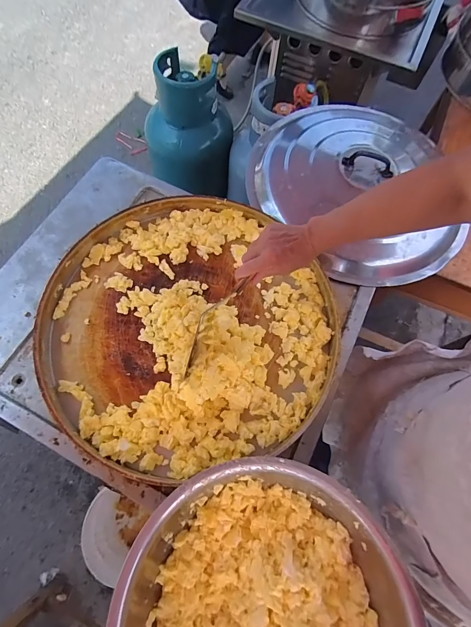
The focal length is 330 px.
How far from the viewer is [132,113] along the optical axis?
1.716m

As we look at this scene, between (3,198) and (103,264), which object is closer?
(103,264)

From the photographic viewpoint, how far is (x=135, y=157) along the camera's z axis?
5.371 ft

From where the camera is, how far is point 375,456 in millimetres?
613

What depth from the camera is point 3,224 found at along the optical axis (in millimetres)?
1463

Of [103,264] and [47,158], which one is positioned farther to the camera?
[47,158]

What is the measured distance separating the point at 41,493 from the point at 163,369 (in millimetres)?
921

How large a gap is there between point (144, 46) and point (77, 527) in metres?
2.295

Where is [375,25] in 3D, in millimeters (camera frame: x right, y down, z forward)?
(462, -958, 1086)

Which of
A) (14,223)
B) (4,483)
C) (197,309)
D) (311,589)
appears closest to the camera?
(311,589)

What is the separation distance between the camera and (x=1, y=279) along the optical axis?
2.256 feet

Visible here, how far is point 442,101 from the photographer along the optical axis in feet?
4.272

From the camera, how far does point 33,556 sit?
3.549 feet

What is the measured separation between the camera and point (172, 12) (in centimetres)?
196.3

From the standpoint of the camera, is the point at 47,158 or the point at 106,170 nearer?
the point at 106,170

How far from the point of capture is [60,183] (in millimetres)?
1585

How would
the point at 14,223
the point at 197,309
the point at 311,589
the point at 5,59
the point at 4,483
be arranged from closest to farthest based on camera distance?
the point at 311,589 → the point at 197,309 → the point at 4,483 → the point at 14,223 → the point at 5,59

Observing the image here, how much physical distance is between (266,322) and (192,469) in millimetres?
293

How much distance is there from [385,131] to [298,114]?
0.235 meters

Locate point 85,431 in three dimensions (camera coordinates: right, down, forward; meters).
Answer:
(-0.252, 0.198, 0.553)

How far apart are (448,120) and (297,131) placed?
447mm

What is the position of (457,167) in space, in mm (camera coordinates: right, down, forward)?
(233, -154, 349)

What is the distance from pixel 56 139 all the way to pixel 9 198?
1.318 ft
